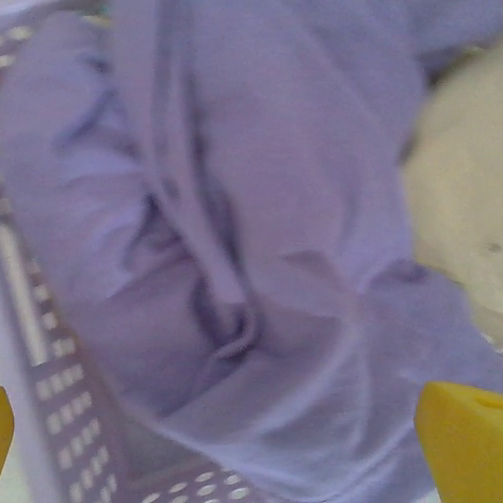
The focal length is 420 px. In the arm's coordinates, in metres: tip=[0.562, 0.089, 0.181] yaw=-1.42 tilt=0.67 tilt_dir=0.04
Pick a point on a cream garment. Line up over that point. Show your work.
Cream garment: at (480, 164)
Where the gripper would land: (193, 371)
Offset right in the picture ≈ 0.128 m
Offset up in the picture ≈ 0.089 m
Picture right, in the arm's axes = (cos(yaw), sin(yaw)) = (cos(-1.42), sin(-1.42)) = (0.150, -0.989)
Picture up, in the arm's axes = (-sin(yaw), cos(yaw)) = (0.989, 0.150)
Move = offset right × picture right + offset up × picture up = 0.128 × (0.150, -0.989) + 0.089 × (0.989, 0.150) = (0.107, -0.113) m
Target = tip + move = (0.562, 0.089) + (0.107, -0.113) = (0.669, -0.024) m
Distance to move = √(0.107² + (-0.113)²) = 0.156 m
Lined up before moving (within 0.02 m)? 0.156 ≥ 0.02, so no
